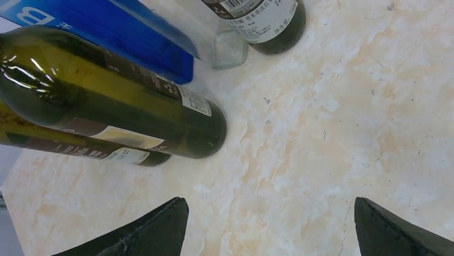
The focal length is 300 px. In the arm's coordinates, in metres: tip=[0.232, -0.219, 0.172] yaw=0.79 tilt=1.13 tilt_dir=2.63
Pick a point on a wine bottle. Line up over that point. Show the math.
Wine bottle: at (268, 21)
Spot straight below the gripper: (351, 214)
Error right in the picture ~ -0.050 m
Error up in the picture ~ 0.178 m
Picture right, in the arm's axes = (cos(yaw), sin(yaw)) = (cos(0.79), sin(0.79)) = (0.704, 0.710)
Picture up, in the arm's axes = (-sin(yaw), cos(yaw)) = (-0.710, 0.704)
Move = error right * picture right + error up * picture up = -0.050 * (0.704, 0.710) + 0.178 * (-0.710, 0.704) = (-0.162, 0.090) m
Goal = tip + move = (0.232, -0.219) + (-0.162, 0.090) = (0.070, -0.129) m
Length of the move = sqrt((-0.162)**2 + 0.090**2) = 0.185 m
Lined up already (within 0.02 m)? 0.185 >= 0.02, so no
